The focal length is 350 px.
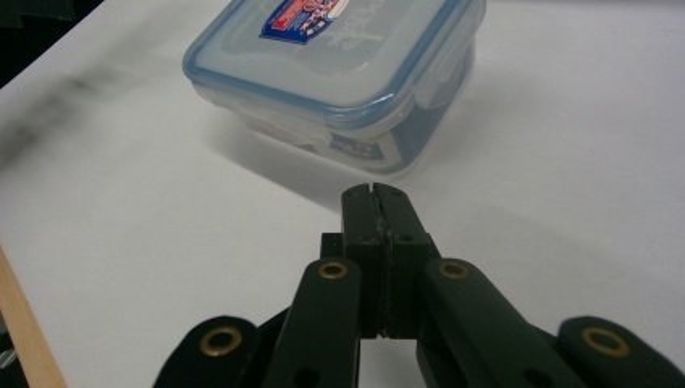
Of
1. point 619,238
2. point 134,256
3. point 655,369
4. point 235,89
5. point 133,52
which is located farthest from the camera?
point 133,52

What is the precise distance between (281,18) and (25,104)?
34.3 centimetres

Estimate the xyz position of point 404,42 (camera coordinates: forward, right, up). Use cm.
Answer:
(12.6, 2.3, 5.4)

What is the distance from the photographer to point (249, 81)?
0.144 m

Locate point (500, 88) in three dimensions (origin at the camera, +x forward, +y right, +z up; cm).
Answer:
(16.3, 7.3, 4.9)

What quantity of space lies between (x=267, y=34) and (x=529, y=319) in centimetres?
15.3

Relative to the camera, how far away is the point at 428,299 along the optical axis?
2.65 inches

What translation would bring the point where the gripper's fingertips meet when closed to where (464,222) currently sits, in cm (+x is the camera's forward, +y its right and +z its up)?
(2.5, 3.9, -0.5)

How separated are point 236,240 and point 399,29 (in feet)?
0.390

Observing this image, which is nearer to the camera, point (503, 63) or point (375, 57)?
point (375, 57)

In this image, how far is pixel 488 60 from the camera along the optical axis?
0.173 meters

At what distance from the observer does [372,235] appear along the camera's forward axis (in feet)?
0.266

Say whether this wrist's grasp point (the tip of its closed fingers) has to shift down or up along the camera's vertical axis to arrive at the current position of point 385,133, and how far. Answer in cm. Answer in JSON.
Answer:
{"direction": "up", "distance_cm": 2.9}

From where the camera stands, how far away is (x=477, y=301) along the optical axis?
61 millimetres

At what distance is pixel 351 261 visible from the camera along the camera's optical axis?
0.248 feet

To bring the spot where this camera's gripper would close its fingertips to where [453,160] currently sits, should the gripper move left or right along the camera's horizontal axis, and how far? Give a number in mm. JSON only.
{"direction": "right", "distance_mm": 39}

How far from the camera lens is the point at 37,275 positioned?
21.1 centimetres

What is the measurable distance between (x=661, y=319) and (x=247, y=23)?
195 mm

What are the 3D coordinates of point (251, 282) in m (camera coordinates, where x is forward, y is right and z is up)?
(0.157, -0.041, -0.040)

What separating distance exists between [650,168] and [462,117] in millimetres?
71

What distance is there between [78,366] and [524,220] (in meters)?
0.211

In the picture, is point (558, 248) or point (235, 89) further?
point (235, 89)

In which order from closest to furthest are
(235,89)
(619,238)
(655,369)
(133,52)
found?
(655,369), (619,238), (235,89), (133,52)

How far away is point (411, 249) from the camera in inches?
2.97

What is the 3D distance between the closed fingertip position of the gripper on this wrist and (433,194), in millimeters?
46

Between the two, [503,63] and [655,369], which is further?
[503,63]

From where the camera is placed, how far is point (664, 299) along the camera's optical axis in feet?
0.342
